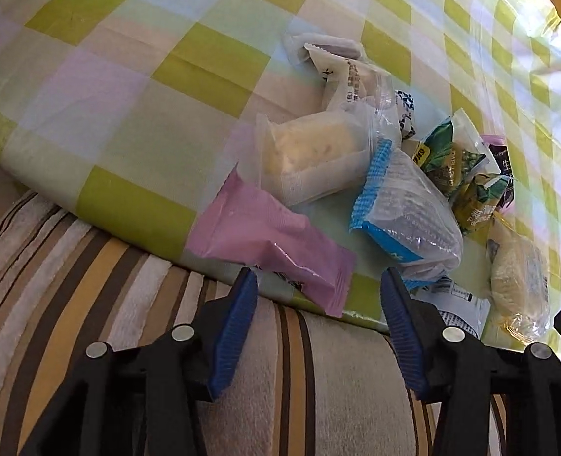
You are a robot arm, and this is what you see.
Q1. Locate a pink wrapper with one point.
A1. (268, 237)

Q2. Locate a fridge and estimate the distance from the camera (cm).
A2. Not visible

Q3. Tell me how far it is between the spot at (447, 364) and the spot at (129, 288).
A3. 11.2 cm

Q4. Judging from the image, how far is the spot at (183, 144) from the spot at (354, 427)?
A4. 14.9 cm

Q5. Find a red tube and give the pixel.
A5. No red tube in this image

